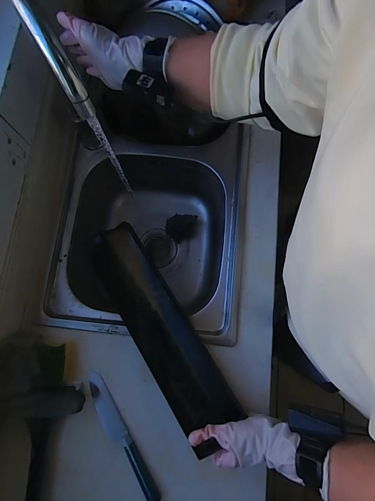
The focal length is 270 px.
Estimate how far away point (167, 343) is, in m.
0.454
